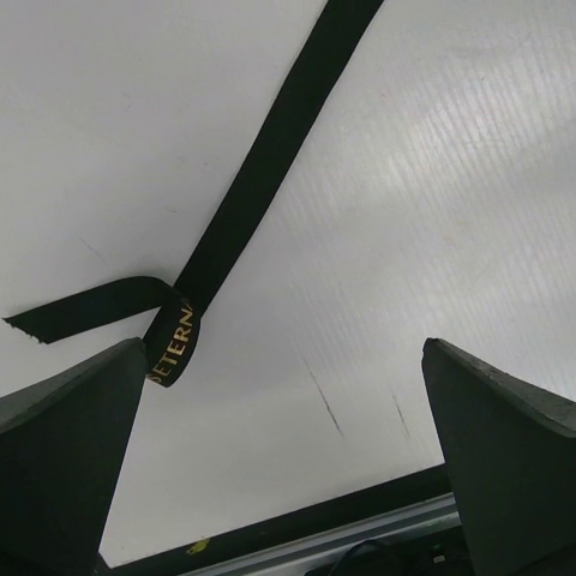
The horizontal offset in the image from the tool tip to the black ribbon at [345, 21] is 3.1 cm right.
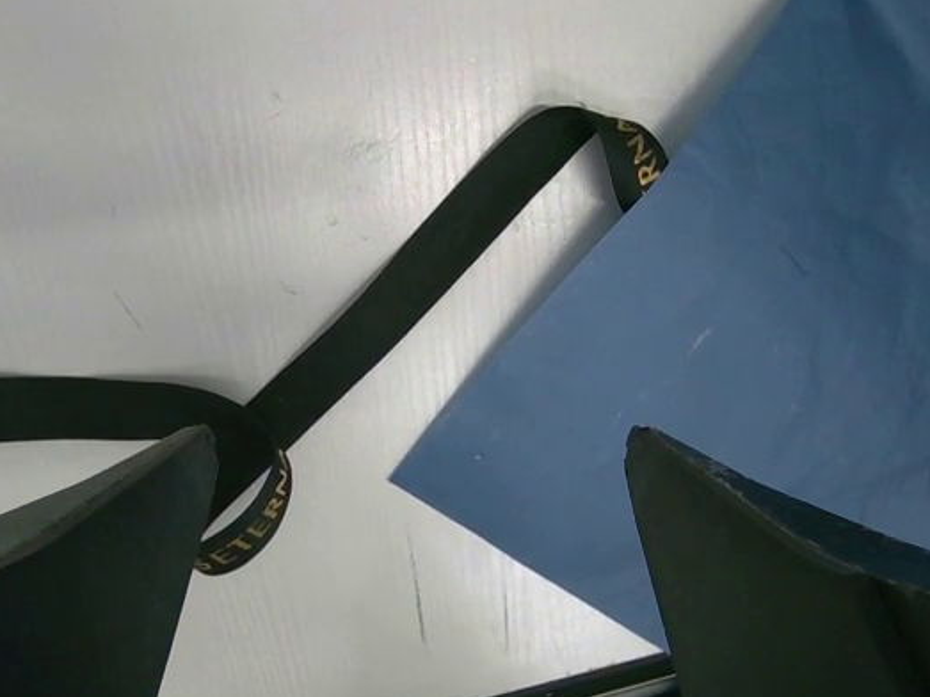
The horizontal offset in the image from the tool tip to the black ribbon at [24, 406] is 14.2 cm left.
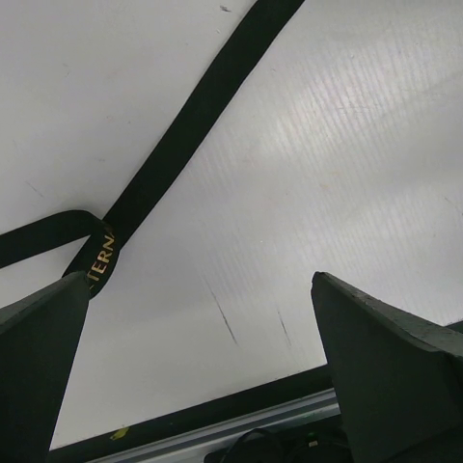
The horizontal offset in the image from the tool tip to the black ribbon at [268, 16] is 4.3 cm right.
